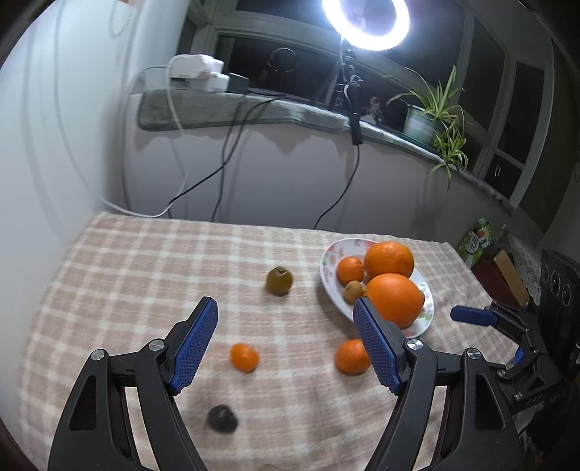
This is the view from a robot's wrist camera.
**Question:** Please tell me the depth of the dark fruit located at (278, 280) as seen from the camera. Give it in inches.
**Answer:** 9.9 in

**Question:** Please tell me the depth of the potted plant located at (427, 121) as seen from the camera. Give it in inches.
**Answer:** 18.6 in

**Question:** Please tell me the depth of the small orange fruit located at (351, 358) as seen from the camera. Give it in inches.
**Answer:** 7.2 in

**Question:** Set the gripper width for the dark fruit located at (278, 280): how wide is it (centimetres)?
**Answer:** 3.0 cm

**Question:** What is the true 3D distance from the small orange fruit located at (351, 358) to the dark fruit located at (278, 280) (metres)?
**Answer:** 0.118 m

